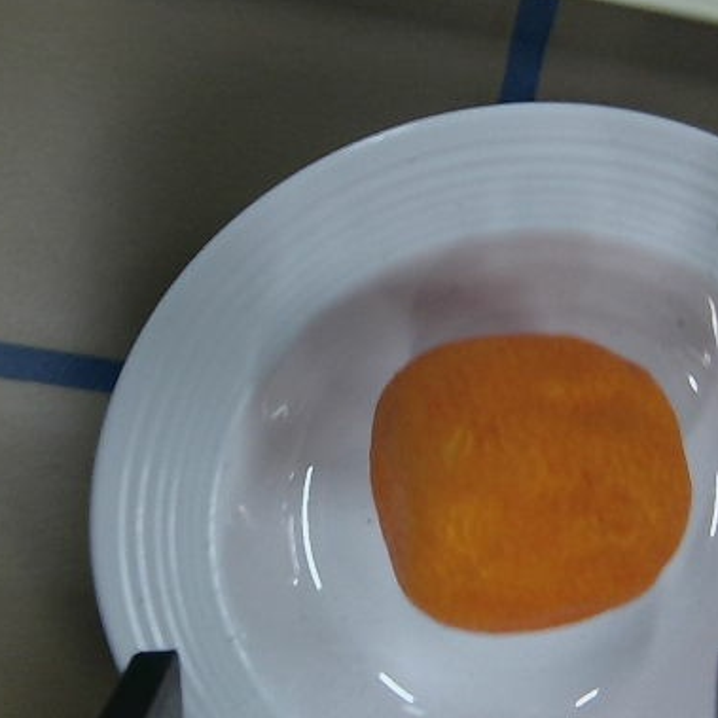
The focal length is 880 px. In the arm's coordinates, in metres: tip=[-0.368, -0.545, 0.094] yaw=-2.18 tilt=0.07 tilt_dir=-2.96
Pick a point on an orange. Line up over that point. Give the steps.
Orange: pixel (533, 482)
Where the gripper would land: (424, 601)
Gap right in the picture ~ 0.022 m
Gap up in the picture ~ 0.028 m
Picture right, in the arm's axes = (cos(yaw), sin(yaw)) = (cos(-2.18), sin(-2.18)) = (-0.572, -0.820)
Picture up, in the arm's axes = (-sin(yaw), cos(yaw)) = (0.820, -0.572)
Move = gap right * picture right + gap up * picture up = 0.022 * (-0.572, -0.820) + 0.028 * (0.820, -0.572) = (0.010, -0.034) m
Target = tip + move = (-0.368, -0.545) + (0.010, -0.034) = (-0.358, -0.579) m
Distance to move = sqrt(0.010**2 + (-0.034)**2) = 0.035 m
Lined up before moving (within 0.02 m)? 0.035 >= 0.02, so no
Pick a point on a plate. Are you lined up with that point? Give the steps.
Plate: pixel (635, 232)
Where the gripper would land: (424, 601)
Gap right in the picture ~ 0.055 m
Gap up in the picture ~ 0.077 m
Picture right, in the arm's axes = (cos(yaw), sin(yaw)) = (cos(-2.18), sin(-2.18)) = (-0.572, -0.820)
Picture up, in the arm's axes = (-sin(yaw), cos(yaw)) = (0.820, -0.572)
Move = gap right * picture right + gap up * picture up = 0.055 * (-0.572, -0.820) + 0.077 * (0.820, -0.572) = (0.032, -0.089) m
Target = tip + move = (-0.368, -0.545) + (0.032, -0.089) = (-0.336, -0.634) m
Distance to move = sqrt(0.032**2 + (-0.089)**2) = 0.095 m
Lined up (within 0.02 m)? 0.095 >= 0.02, so no
